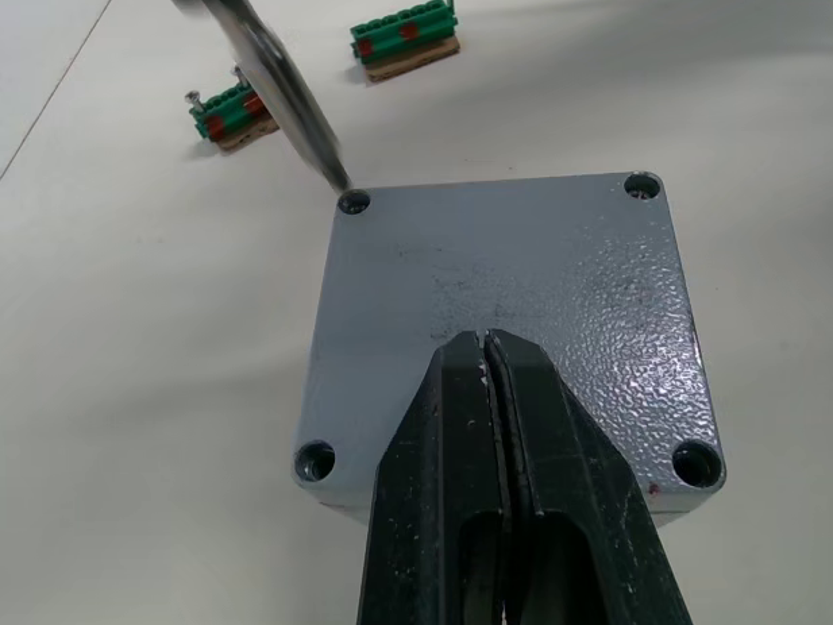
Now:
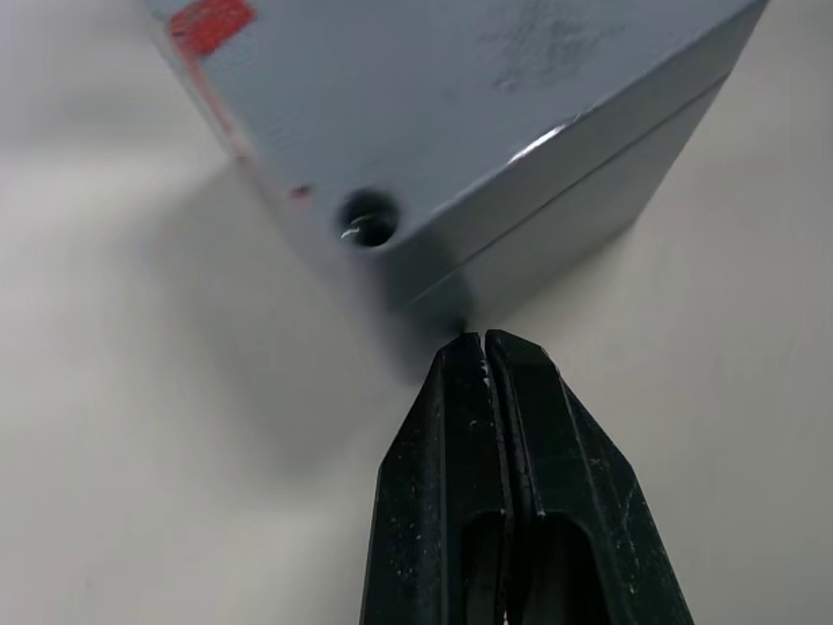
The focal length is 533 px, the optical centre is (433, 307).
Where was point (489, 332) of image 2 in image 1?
on the gripper
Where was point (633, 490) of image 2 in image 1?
on the gripper
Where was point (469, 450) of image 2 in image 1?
on the gripper
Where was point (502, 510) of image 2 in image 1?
on the gripper
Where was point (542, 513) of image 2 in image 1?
on the gripper
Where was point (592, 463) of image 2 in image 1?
on the gripper
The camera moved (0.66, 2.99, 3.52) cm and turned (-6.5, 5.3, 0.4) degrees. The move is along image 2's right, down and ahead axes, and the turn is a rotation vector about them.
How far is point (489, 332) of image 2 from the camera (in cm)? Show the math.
In image 1: it moves with the camera, so can't triangulate
Depth ≈ 8.4 cm
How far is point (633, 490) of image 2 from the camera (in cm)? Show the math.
In image 1: it moves with the camera, so can't triangulate
Depth ≈ 5.9 cm
